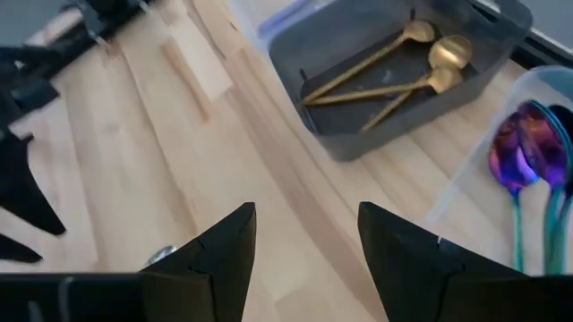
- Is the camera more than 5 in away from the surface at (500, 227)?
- yep
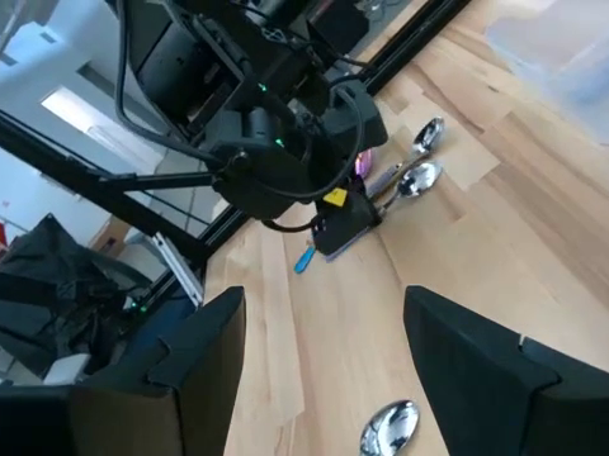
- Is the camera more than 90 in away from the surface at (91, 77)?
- yep
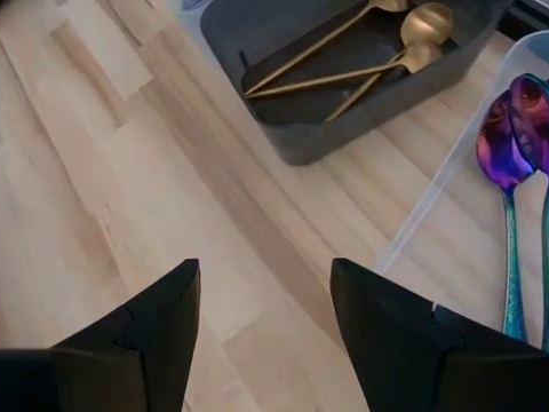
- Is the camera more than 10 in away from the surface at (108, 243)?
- yep
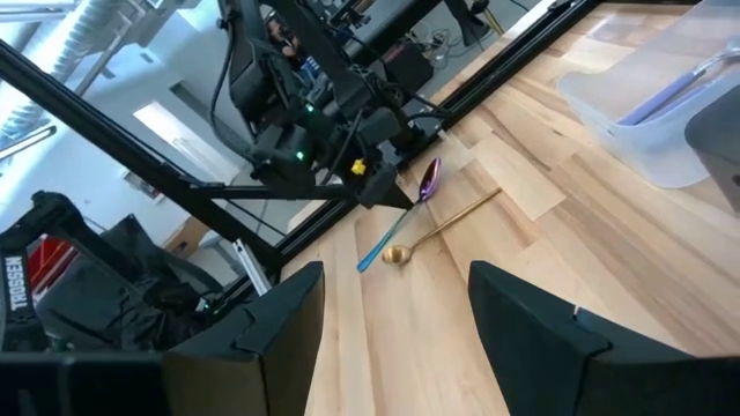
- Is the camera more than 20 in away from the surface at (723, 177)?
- nope
